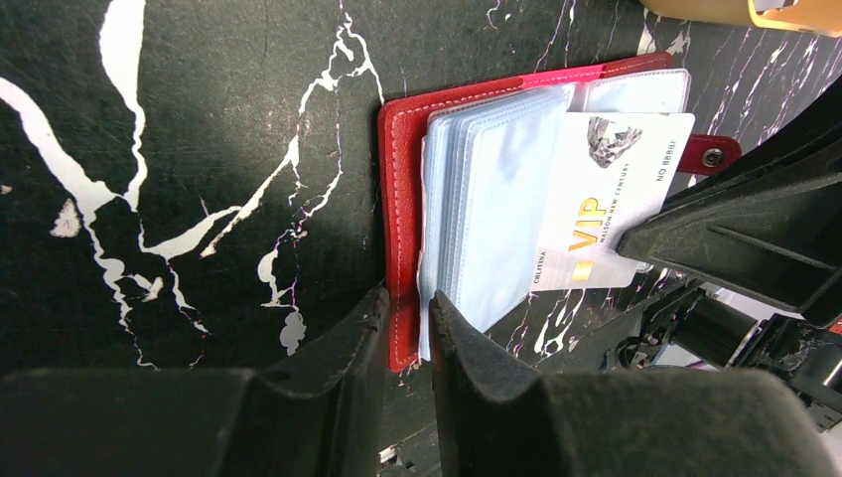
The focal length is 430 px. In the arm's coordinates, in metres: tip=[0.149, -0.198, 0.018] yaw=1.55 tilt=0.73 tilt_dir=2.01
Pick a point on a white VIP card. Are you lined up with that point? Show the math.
White VIP card: pixel (621, 148)
Where the gripper would land, going straight down: (406, 293)
Gap right in the image ≈ 0.086 m
Gap up in the image ≈ 0.039 m
Image right, in the arm's axes = (cos(yaw), sin(yaw)) = (cos(1.55), sin(1.55)) = (0.021, 1.000)
Image up, in the arm's axes = (-sin(yaw), cos(yaw)) = (-1.000, 0.021)
Move = gap right × image right + gap up × image up = 0.086 × (0.021, 1.000) + 0.039 × (-1.000, 0.021) = (-0.037, 0.087) m
Target = tip + move = (0.149, -0.198) + (-0.037, 0.087) = (0.112, -0.111) m
Length of the move = √((-0.037)² + 0.087²) = 0.095 m
Lined up (within 0.02 m)? 0.095 ≥ 0.02, so no
